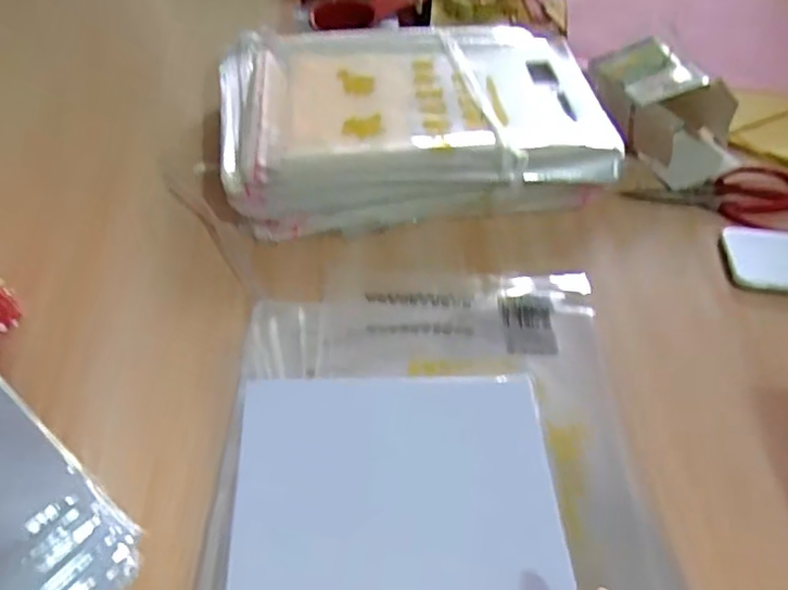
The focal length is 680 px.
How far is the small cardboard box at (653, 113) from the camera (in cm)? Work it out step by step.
Edge pixels: (634, 42), (714, 178)
Physical size ≈ 16.5 cm
Size in pixels = sqrt((714 - 634)^2 + (178 - 42)^2) = 158 px
Depth = focal length * physical size / size in pixels = 680 * 16.5 / 158 = 71.0 cm
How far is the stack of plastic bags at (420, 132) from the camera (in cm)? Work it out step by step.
Edge pixels: (219, 158), (624, 142)
Physical size ≈ 41.7 cm
Size in pixels = sqrt((624 - 219)^2 + (158 - 142)^2) = 405 px
Depth = focal length * physical size / size in pixels = 680 * 41.7 / 405 = 70.0 cm
